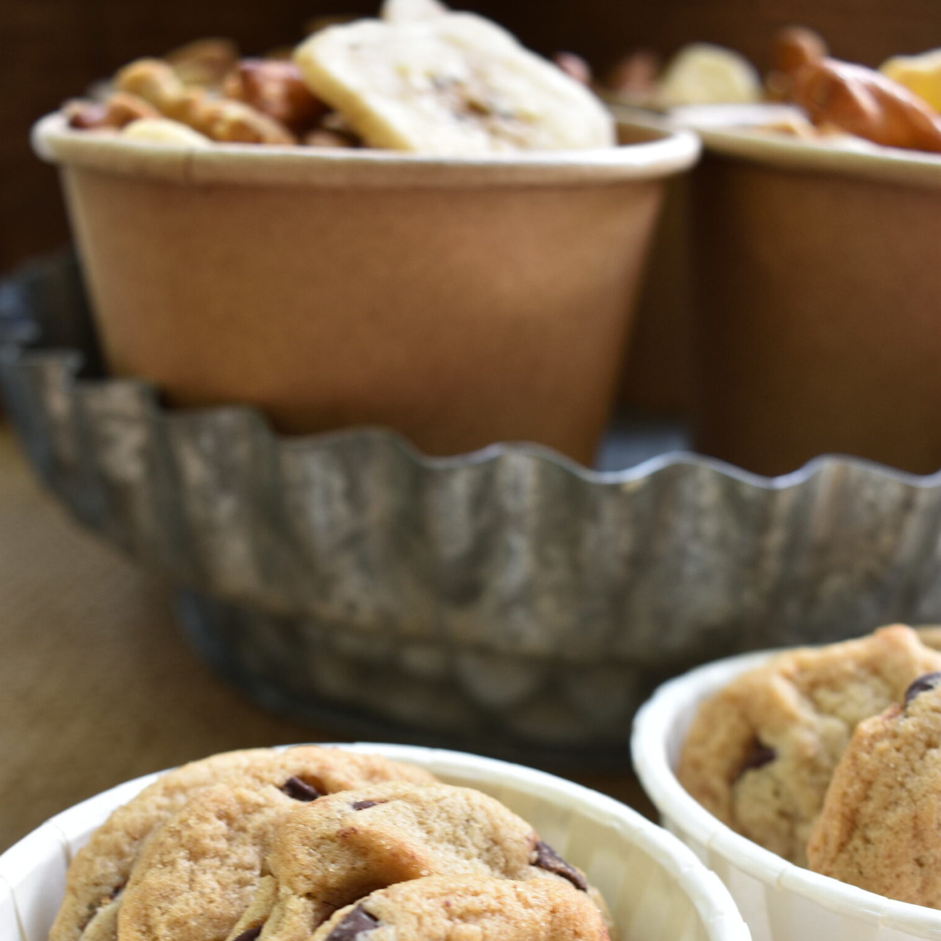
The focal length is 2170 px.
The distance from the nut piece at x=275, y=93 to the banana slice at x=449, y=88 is 24 millimetres.
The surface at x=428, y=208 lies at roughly 284 millimetres from the camera.
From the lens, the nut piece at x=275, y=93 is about 299 millimetres away.
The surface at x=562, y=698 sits 312 millimetres from the camera.
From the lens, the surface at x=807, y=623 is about 297 millimetres away.
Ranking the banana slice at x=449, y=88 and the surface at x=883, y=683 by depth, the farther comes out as the banana slice at x=449, y=88.
